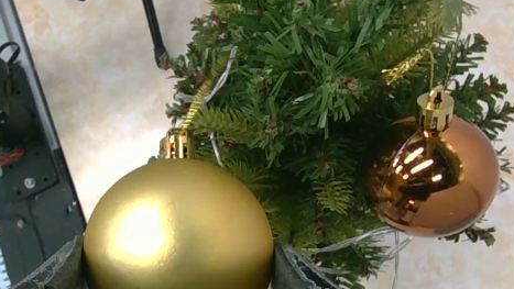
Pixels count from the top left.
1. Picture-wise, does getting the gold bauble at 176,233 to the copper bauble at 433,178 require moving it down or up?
up
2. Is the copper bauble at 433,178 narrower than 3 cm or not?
nope
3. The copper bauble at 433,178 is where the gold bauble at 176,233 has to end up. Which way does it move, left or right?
right
